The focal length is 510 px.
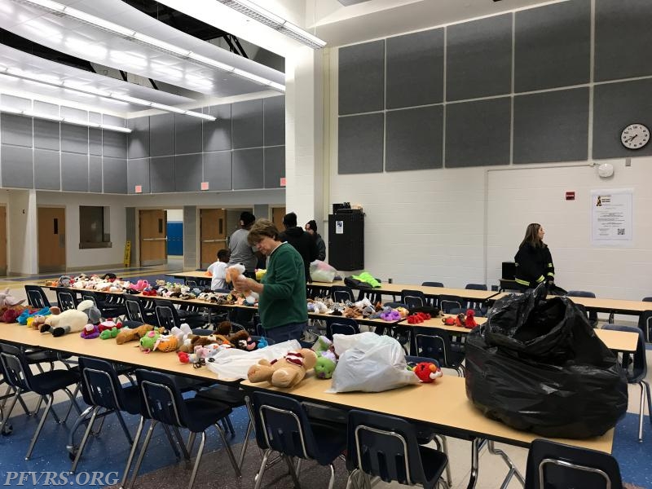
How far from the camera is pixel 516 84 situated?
8469 millimetres

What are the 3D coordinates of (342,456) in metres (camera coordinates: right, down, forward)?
(0.12, 1.47, 3.56)

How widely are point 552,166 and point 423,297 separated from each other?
3.52m

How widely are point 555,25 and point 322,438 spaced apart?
786 cm

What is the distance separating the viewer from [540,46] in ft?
27.1

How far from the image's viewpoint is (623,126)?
301 inches

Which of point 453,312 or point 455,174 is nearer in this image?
point 453,312

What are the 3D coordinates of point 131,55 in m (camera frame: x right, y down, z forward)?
(-3.55, -3.46, 9.35)

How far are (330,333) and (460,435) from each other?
297 cm

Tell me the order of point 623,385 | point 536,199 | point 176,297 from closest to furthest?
point 623,385, point 176,297, point 536,199

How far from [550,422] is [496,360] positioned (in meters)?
0.32

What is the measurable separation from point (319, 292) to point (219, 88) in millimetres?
6209

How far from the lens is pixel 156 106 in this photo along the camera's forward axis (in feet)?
41.2

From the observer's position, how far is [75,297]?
715 cm

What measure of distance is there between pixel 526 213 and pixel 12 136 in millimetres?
12791

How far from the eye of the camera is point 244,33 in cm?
936

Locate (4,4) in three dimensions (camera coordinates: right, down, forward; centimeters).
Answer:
(-467, -349, 745)

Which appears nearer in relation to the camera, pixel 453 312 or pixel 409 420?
pixel 409 420

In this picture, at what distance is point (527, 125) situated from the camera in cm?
840

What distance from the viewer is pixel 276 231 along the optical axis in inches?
152

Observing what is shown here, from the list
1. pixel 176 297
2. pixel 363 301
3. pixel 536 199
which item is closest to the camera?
pixel 363 301

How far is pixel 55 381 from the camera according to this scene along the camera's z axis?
3852mm

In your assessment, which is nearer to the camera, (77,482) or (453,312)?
(77,482)
